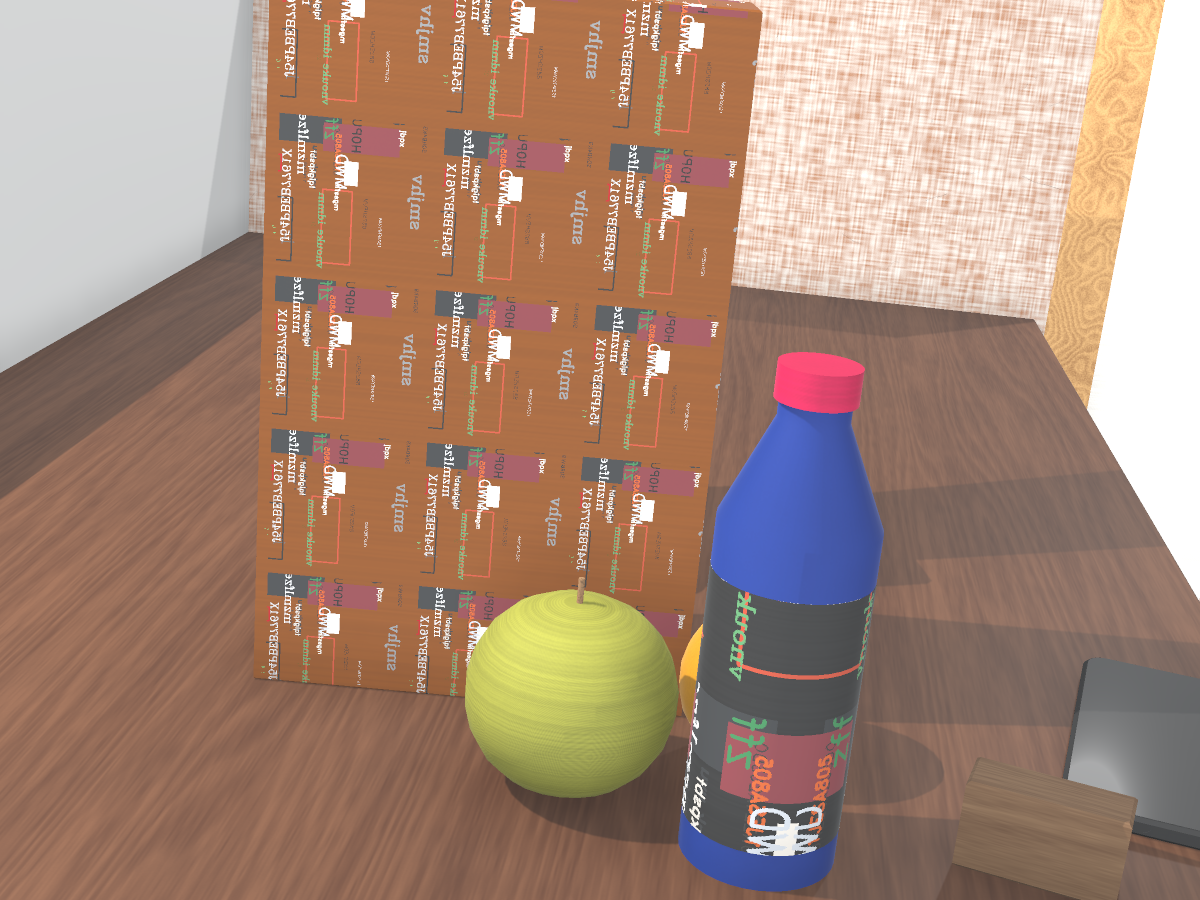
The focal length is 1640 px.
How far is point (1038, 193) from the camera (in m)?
1.50
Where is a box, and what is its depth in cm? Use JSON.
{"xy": [489, 319], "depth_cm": 66.6}
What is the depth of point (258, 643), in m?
0.71
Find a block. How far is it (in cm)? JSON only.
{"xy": [1044, 831], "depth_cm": 60.7}
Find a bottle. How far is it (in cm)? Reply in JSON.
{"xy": [784, 640], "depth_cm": 56.7}
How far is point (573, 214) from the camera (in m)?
0.65
